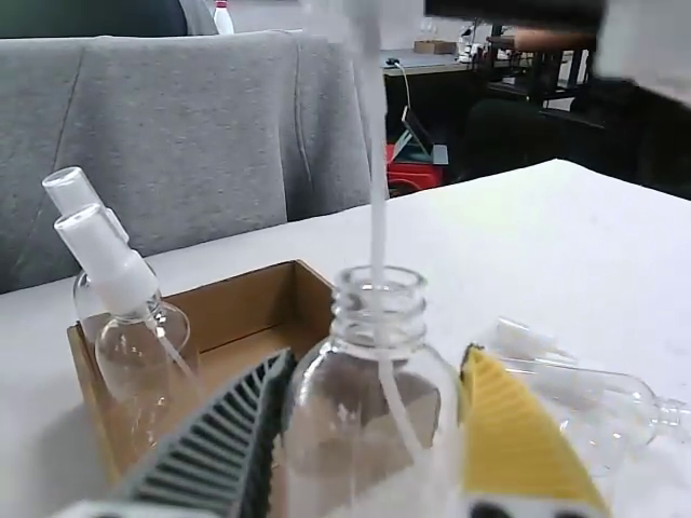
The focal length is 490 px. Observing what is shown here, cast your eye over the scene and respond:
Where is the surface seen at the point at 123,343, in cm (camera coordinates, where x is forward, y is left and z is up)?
(21.4, 9.7, -3.7)

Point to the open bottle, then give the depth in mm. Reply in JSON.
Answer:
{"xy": [367, 399], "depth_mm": 105}

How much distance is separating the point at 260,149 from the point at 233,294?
218mm

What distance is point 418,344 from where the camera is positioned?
4.40 inches

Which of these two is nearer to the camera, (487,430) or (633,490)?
(487,430)

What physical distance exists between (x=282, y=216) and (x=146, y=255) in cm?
14.9

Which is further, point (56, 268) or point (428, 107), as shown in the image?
point (428, 107)

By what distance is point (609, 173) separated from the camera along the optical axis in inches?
60.02

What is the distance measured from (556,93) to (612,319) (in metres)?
1.811

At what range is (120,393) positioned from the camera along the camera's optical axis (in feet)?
0.726

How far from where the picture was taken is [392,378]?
10.6 centimetres

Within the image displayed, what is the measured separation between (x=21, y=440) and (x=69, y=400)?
34 mm

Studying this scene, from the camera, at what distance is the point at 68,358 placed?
0.341m

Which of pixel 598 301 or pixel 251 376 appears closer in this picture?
pixel 251 376

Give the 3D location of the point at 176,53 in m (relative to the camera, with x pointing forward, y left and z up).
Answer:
(0.434, 0.150, 0.183)

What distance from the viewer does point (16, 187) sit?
42.4 centimetres

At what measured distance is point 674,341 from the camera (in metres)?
0.347

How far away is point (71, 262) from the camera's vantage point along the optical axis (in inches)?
18.58
